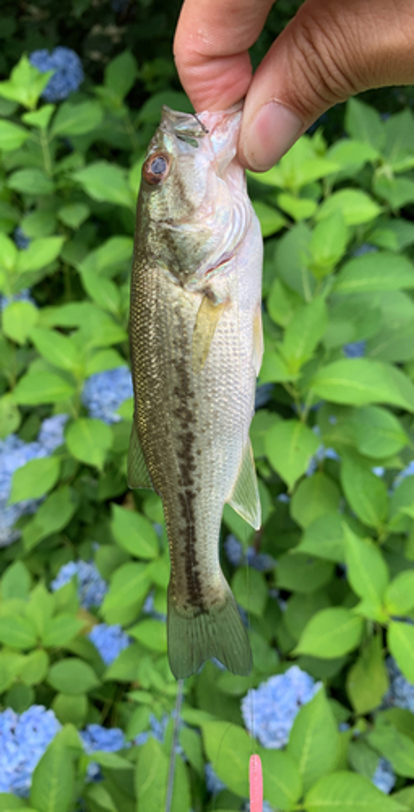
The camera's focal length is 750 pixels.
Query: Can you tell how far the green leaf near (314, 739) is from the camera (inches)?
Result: 36 inches or so.
